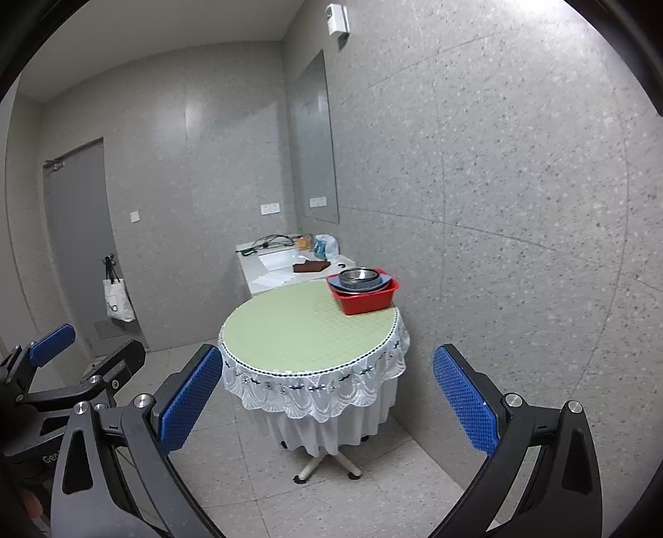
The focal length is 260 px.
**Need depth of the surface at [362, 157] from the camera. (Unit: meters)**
roughly 1.124 meters

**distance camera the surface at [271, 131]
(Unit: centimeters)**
roughly 203.9 centimeters

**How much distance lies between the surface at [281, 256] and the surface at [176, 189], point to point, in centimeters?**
roughly 114.9 centimeters

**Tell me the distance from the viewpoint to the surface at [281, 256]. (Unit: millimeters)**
roughly 1876 millimeters

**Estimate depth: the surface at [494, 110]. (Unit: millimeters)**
roughly 455 millimeters

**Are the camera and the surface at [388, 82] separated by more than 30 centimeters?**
yes

